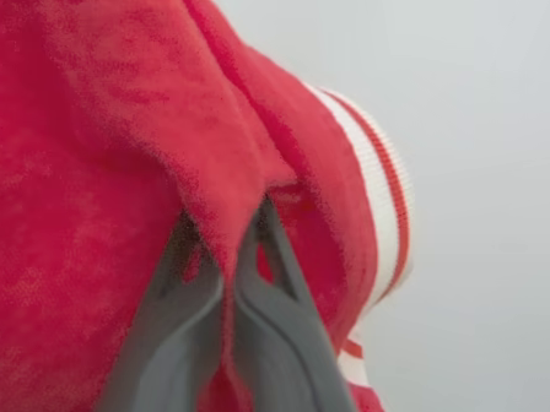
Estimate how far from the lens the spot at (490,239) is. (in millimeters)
approximately 603 mm
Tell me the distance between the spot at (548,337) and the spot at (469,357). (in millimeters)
approximately 84 mm
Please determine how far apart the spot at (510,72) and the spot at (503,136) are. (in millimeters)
approximately 59 mm
